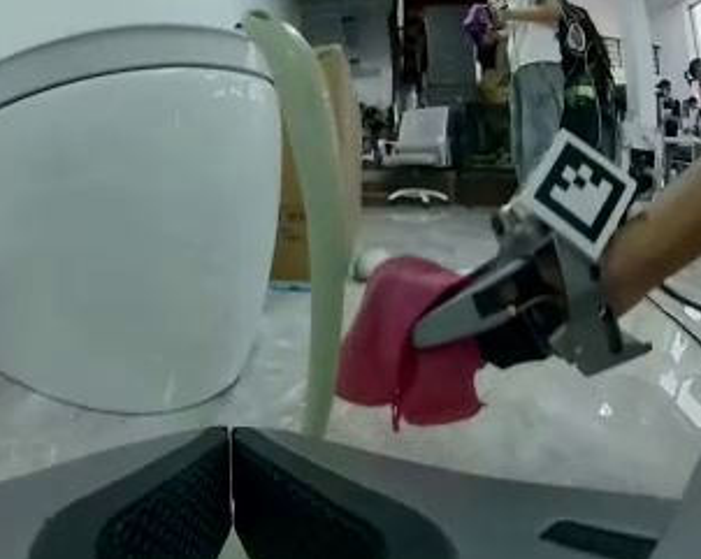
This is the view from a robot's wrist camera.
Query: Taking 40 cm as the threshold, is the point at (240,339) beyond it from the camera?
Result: Yep
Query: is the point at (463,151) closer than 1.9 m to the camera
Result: Nope
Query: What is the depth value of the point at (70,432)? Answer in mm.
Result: 334 mm
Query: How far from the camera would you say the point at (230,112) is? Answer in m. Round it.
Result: 0.33 m
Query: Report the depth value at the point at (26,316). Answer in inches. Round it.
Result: 13 in
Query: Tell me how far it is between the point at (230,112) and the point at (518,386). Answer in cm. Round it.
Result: 57 cm
